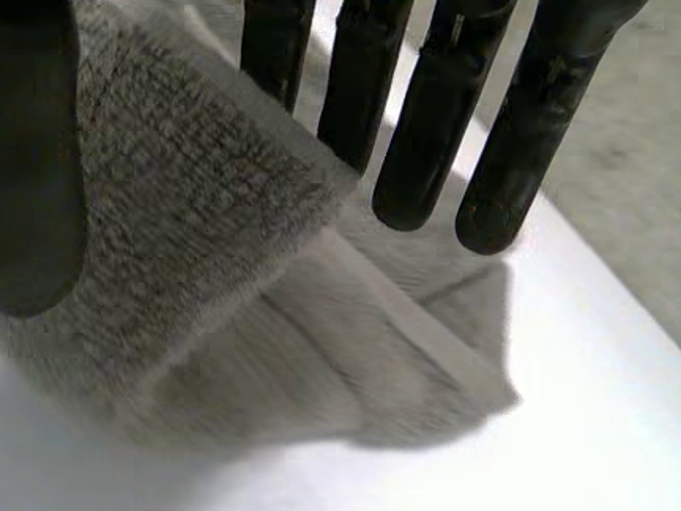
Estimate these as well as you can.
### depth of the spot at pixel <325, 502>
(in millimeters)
204 mm

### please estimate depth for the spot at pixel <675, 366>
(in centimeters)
59.8 cm

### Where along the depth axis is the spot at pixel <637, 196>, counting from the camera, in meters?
0.642 m

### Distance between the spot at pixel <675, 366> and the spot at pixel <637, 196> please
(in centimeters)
16.7 cm

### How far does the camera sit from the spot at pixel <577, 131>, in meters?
0.657 m

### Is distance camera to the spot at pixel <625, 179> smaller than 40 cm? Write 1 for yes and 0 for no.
0

